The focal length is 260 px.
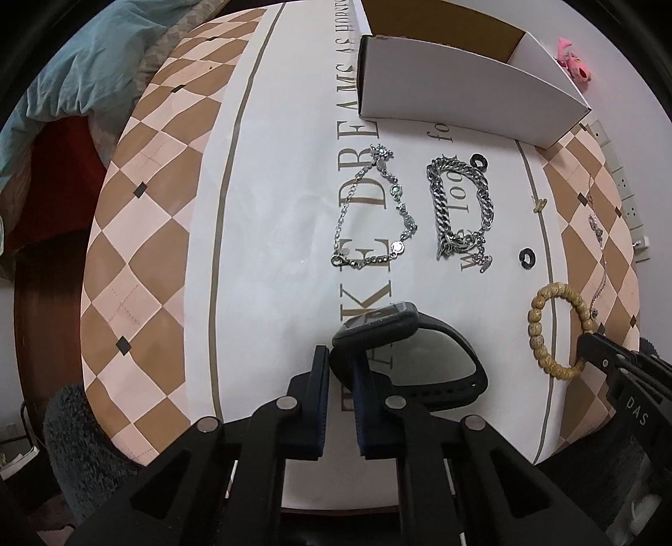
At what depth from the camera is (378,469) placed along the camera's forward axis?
126 mm

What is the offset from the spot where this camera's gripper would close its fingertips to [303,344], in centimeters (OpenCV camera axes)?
(-1.8, -0.3, 0.5)

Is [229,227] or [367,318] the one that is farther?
[229,227]

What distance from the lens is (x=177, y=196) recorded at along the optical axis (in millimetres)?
148

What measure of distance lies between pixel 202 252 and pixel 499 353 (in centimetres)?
19.4

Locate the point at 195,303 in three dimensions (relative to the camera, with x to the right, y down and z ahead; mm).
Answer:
(-85, 11, 139)

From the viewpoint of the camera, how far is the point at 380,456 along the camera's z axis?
62 millimetres

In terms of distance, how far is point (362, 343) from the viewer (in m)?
0.111

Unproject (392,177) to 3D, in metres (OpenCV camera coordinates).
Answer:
(0.034, -0.067, 0.147)

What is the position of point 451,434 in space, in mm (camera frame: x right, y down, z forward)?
(33, 43, 60)

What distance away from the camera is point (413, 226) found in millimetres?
142

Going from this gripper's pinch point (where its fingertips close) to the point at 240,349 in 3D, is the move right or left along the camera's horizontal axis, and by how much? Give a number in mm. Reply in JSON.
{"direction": "left", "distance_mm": 54}

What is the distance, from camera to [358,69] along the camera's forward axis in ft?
0.374

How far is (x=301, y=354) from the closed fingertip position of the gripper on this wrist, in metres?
0.020

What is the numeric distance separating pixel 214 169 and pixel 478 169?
0.603ft

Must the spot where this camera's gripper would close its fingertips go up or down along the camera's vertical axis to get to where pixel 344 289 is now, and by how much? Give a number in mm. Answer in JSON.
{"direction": "up", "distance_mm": 33}

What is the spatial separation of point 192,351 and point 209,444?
0.098m

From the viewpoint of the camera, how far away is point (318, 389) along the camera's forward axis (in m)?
0.084

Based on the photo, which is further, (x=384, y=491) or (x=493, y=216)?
(x=493, y=216)

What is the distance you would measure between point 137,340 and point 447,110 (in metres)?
0.270

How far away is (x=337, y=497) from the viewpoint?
0.403 feet

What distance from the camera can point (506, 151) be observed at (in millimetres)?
152

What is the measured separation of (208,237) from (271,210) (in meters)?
0.043

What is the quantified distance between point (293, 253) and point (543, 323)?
172 millimetres
